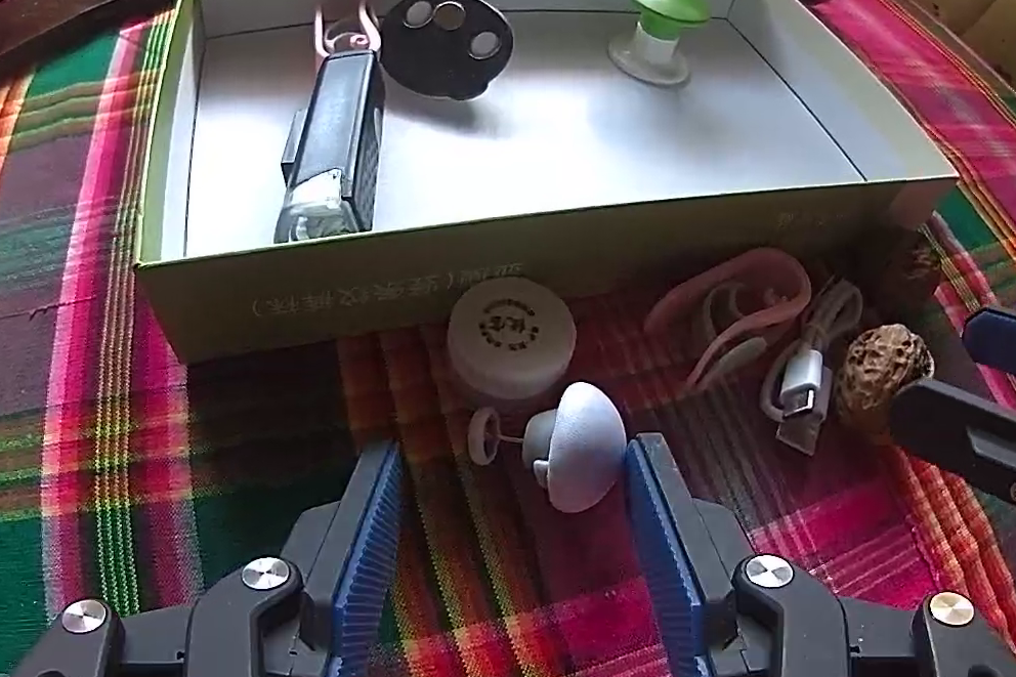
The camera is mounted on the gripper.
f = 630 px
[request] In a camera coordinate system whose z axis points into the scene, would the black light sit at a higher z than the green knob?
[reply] no
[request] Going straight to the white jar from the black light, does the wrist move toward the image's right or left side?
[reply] right
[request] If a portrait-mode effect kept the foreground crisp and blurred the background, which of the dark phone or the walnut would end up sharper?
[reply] the walnut
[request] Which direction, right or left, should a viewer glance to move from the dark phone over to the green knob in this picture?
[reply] right
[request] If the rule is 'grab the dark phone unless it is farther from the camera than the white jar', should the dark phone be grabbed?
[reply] no
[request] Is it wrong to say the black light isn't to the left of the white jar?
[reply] yes
